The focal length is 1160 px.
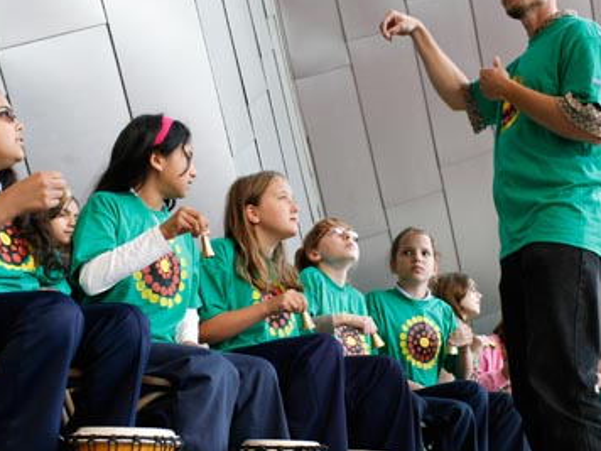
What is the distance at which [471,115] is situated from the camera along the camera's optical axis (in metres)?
3.31

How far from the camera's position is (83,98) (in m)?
4.08

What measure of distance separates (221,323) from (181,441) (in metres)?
1.00

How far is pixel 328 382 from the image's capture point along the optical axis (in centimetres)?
325

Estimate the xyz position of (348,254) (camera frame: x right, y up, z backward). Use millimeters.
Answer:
(183, -109, -4412)

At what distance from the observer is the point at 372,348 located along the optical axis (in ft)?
14.9

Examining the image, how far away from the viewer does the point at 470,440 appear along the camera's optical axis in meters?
4.22

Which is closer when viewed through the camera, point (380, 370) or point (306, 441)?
point (306, 441)

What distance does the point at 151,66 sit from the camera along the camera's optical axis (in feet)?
14.0

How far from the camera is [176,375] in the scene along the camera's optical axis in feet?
9.56

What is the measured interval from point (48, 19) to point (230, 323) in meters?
1.30

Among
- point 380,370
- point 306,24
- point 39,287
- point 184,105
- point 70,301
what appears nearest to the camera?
point 70,301

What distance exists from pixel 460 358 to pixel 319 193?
175 centimetres

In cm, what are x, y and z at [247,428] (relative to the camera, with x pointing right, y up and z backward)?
(-14, -54, -307)

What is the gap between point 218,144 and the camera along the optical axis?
449cm

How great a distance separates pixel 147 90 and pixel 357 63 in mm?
2305

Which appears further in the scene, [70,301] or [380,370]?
[380,370]

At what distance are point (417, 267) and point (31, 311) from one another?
8.80 feet

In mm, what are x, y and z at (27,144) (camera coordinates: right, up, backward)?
(-933, 277, -3943)

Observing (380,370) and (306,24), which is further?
(306,24)

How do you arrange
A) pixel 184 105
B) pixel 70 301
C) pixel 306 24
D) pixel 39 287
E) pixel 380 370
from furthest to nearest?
pixel 306 24 > pixel 184 105 > pixel 380 370 > pixel 39 287 > pixel 70 301

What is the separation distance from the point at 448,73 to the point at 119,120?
1371 millimetres

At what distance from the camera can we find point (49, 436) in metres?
2.28
